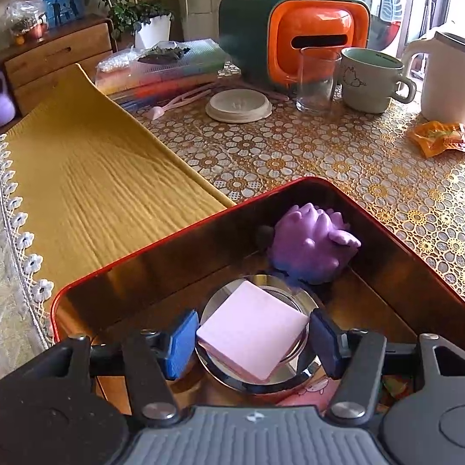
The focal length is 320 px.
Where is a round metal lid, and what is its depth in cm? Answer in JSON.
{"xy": [296, 376], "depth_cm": 15.0}
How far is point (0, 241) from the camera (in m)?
0.247
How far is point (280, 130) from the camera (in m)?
0.360
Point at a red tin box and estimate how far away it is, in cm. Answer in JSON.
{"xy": [137, 262], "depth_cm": 16.5}
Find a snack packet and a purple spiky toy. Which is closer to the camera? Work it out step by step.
Snack packet: at (447, 139), depth ≈ 33.1 cm
Purple spiky toy: at (311, 249), depth ≈ 17.5 cm
Depths: 17.5 < 33.1
Closer: purple spiky toy
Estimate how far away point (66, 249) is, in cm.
24.2
